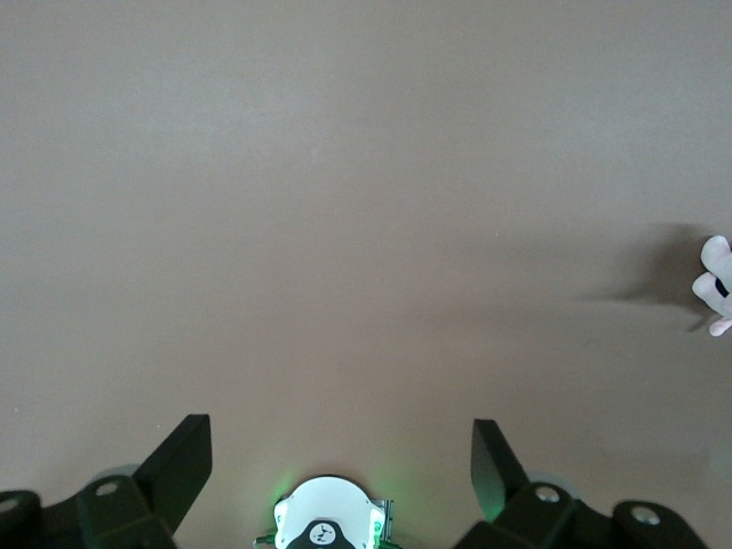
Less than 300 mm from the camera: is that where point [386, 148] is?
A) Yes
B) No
B
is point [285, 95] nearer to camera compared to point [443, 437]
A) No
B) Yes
B
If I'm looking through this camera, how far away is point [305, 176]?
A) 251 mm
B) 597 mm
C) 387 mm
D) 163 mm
B
